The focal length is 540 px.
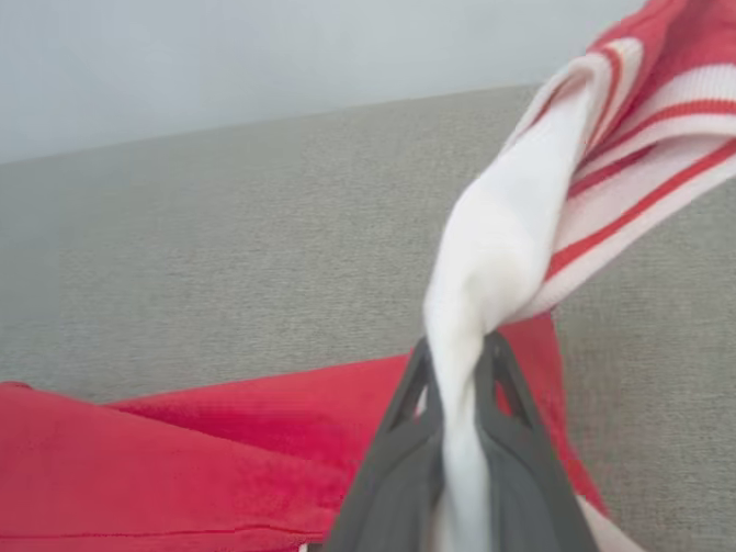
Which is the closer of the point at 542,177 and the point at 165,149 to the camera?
the point at 542,177

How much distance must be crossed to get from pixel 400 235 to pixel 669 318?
151 mm

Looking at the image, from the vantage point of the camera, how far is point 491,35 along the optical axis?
528mm

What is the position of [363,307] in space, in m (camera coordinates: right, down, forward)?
(-0.001, 0.016, 0.279)

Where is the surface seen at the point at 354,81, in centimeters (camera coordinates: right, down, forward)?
(-1.0, -20.1, 59.4)

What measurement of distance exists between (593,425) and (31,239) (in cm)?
40.0

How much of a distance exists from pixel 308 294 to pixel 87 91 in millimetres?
512

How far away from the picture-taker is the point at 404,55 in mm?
563

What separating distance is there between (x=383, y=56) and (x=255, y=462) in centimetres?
45.9

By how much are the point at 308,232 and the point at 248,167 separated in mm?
108

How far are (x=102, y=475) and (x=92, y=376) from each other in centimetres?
8.0

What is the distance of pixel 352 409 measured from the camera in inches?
8.87

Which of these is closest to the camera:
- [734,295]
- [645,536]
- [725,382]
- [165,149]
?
[645,536]

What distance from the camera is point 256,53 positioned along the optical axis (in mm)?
600

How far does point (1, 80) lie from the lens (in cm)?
69.2

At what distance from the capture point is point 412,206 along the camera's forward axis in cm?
32.4

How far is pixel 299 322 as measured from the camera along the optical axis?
0.285m

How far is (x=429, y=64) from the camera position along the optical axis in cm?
56.3

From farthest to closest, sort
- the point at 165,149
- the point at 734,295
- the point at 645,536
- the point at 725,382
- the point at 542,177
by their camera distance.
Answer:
the point at 165,149 > the point at 734,295 > the point at 725,382 > the point at 645,536 > the point at 542,177

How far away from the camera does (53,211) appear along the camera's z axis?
0.450m

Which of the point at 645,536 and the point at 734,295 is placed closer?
the point at 645,536

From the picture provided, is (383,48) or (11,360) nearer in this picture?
(11,360)

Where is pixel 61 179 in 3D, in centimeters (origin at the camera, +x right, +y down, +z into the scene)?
(-24.0, -7.5, 49.2)
